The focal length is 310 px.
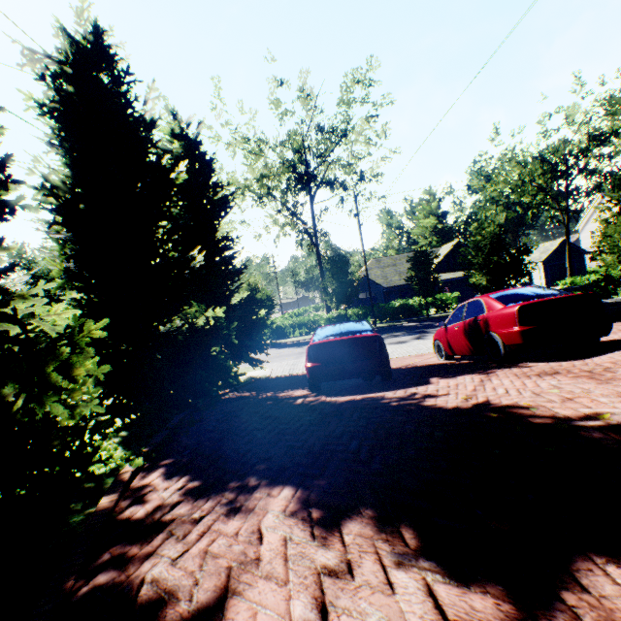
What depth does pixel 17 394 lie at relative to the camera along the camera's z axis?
9.31ft

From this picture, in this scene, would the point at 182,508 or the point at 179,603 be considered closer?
the point at 179,603

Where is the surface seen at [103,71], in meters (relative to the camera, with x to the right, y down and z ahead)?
(-5.54, -6.39, 8.30)

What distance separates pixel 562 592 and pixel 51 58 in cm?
1188

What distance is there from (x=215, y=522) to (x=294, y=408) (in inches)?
140

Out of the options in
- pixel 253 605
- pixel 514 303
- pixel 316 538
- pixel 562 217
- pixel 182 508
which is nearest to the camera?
pixel 253 605

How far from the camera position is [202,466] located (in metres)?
3.98

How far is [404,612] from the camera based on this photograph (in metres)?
1.62

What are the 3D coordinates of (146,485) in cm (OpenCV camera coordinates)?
(-195, 208, 369)

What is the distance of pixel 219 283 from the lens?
42.6 ft

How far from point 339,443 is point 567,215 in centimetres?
3749

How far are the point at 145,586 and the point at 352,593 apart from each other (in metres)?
1.39

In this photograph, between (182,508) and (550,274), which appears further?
(550,274)

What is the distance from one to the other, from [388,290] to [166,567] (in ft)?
130

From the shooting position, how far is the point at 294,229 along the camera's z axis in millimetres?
37531

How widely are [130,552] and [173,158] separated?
44.8 feet

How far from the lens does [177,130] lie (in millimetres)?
13148

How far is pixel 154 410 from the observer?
740 cm

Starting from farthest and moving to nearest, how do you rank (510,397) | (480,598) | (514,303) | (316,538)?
(514,303) → (510,397) → (316,538) → (480,598)

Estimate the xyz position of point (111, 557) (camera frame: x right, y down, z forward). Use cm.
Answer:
(-157, 195, 245)

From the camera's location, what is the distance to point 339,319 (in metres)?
30.3

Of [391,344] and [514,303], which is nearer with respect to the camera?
[514,303]

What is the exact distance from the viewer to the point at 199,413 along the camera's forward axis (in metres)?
7.12
